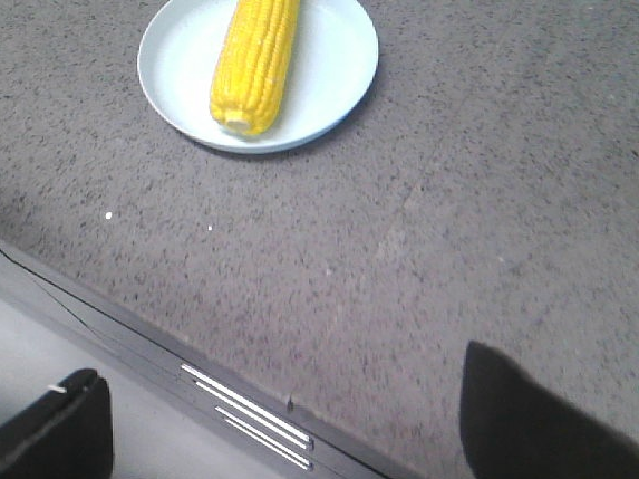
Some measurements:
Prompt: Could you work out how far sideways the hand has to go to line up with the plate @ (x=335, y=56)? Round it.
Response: right: 4 centimetres

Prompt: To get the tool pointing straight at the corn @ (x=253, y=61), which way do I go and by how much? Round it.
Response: left: 2 centimetres; up: 6 centimetres

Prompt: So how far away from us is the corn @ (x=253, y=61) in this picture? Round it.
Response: 38 centimetres

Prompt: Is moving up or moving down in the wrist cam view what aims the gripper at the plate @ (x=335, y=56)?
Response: up

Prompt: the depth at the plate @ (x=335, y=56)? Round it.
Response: 44 centimetres

